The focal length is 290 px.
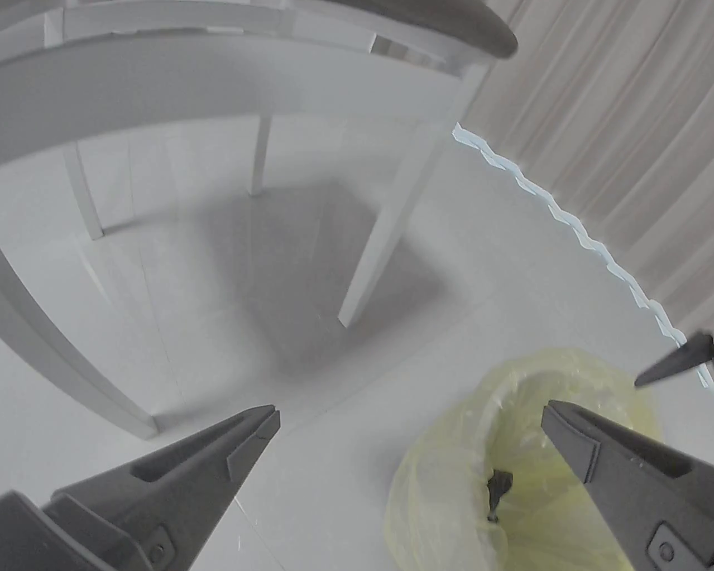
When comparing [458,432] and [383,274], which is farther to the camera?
[383,274]

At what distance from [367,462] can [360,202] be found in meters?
0.572

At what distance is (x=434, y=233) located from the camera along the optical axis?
2.377 feet

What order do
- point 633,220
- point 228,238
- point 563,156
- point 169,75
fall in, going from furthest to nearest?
point 563,156
point 633,220
point 228,238
point 169,75

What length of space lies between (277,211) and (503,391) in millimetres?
556

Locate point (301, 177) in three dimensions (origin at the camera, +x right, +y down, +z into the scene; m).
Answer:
(-0.147, -0.273, 0.714)

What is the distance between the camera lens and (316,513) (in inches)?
12.15

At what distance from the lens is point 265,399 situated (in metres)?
0.385

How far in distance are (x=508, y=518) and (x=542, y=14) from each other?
5.780 feet

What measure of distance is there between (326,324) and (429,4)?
43.8 cm

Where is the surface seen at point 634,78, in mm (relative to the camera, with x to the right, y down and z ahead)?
(1113, -857, 672)

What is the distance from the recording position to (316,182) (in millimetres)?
721

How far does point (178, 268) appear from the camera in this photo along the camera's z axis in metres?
0.465

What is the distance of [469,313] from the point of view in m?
0.579

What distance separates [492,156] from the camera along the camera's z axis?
129.1cm

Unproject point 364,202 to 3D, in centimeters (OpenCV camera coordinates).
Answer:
(1.7, -21.0, 72.0)

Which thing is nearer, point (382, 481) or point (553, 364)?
point (553, 364)

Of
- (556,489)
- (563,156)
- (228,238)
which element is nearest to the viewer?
(556,489)

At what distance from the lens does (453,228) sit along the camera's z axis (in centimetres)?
76.2

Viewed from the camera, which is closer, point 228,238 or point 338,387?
point 338,387

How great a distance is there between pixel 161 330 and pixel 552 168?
1524 millimetres

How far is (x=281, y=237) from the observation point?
1.874ft

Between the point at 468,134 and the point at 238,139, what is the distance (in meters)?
1.189
